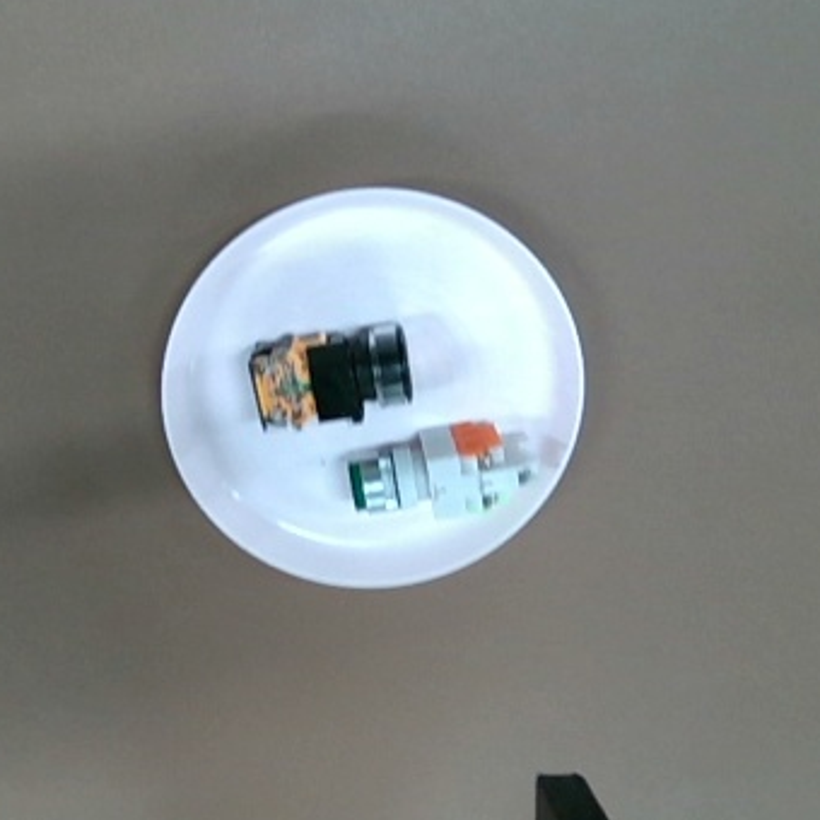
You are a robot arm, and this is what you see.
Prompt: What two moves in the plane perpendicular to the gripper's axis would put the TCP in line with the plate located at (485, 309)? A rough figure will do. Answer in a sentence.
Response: Translate 9 cm right and 9 cm up.

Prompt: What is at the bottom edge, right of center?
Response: Probably a black gripper tip

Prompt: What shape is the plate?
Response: The plate is round.

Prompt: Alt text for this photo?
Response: Two push-button switches lie on a white plate on a plain grayish-brown surface.

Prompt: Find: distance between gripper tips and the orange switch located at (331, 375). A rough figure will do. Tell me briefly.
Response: About 25 cm.

